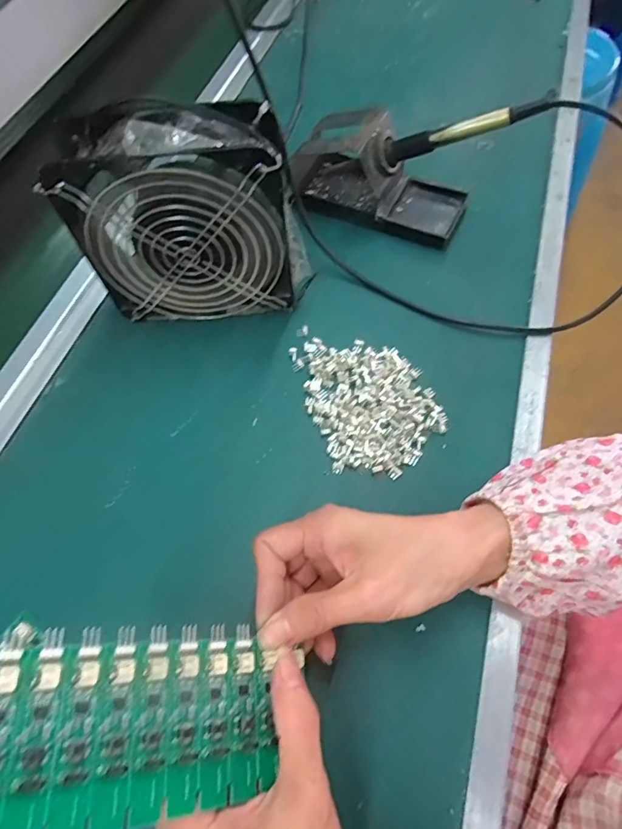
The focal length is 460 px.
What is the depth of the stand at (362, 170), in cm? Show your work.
Endpoints: (292, 155), (465, 208)
Actual size ≈ 16.7 cm
Size in the image = √((465 − 292)² + (208 − 155)²) = 181 px
Distance from the camera = focal length × actual size / size in the image = 460 × 16.7 / 181 = 42.4 cm
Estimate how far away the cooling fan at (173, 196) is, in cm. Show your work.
Endpoints: (34, 190), (289, 190)
Actual size ≈ 19.1 cm
Size in the image = 289 − 34 = 255 px
Distance from the camera = focal length × actual size / size in the image = 460 × 19.1 / 255 = 34.5 cm
